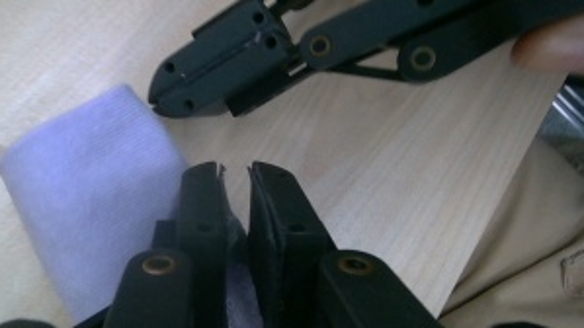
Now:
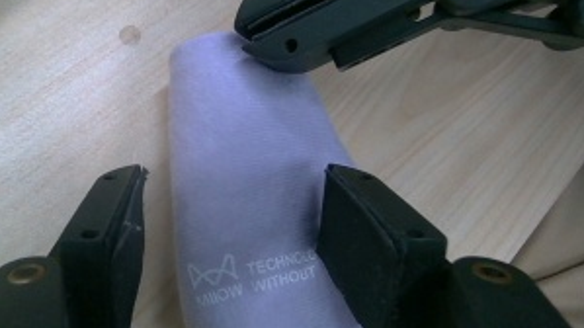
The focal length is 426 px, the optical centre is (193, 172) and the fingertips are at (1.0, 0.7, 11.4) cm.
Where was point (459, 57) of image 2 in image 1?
[364, 98]
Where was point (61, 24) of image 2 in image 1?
out of view
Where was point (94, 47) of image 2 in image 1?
out of view
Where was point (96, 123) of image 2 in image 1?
out of view
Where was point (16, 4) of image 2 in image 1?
out of view
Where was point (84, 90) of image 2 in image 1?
out of view
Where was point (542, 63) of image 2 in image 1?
[454, 85]
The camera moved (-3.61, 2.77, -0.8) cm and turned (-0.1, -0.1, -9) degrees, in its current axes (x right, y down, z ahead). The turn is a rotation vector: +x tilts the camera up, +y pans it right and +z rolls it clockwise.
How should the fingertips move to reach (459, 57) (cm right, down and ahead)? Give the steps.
Match in image 1: (364, 98)
Lens distortion: small
With the camera's turn undone = (364, 98) rotated by (0.1, 0.1, 9) degrees = (374, 125)
Disparity in x = 374 − 459 = -85 px
Pixels from centre = 374 − 193 = 181 px
Depth = (focal length × move right − pixels from centre × move ahead) ÷ disparity = (426 × (-3.61) − 181 × (-0.8)) ÷ (-85) = (-1537.86 − (-144.8)) ÷ (-85) = -1393.06 ÷ (-85) = 16.4 cm
Right of the camera = (x − centre x) × depth ÷ focal length = (459 − 193) × 16.4 ÷ 426 = 10.2 cm
Down from the camera = (y − centre y) × depth ÷ focal length = (57 − 172) × 16.4 ÷ 426 = -4.4 cm
Offset = (right, down, depth) − fingertips = (10.2, -4.4, 16.4) − (1.0, 0.7, 11.4) = (9.2, -5.1, 5.0) cm
Between the fingers? no
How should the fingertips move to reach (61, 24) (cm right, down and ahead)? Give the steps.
Match in image 1: out of view, so can't triangulate
Depth ≈ 12.4 cm
Right of the camera = (x − centre x) × depth ÷ focal length = (61 − 193) × 12.4 ÷ 426 = -3.8 cm
Down from the camera = (y − centre y) × depth ÷ focal length = (24 − 172) × 12.4 ÷ 426 = -4.3 cm
Offset = (right, down, depth) − fingertips = (-3.8, -4.3, 12.4) − (1.0, 0.7, 11.4) = (-4.8, -5.0, 1.0) cm
Between the fingers? no
